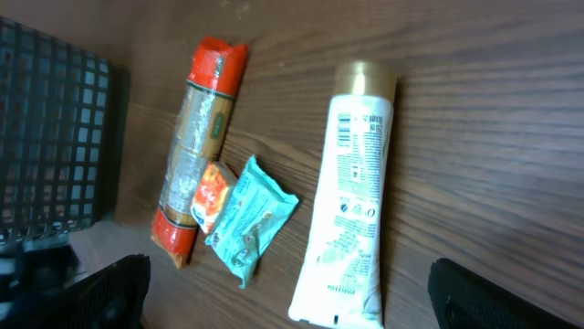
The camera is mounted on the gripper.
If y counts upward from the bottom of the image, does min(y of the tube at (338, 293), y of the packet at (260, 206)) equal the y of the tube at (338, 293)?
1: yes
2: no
1
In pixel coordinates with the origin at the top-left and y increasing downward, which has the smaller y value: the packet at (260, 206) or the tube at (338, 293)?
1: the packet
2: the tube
1
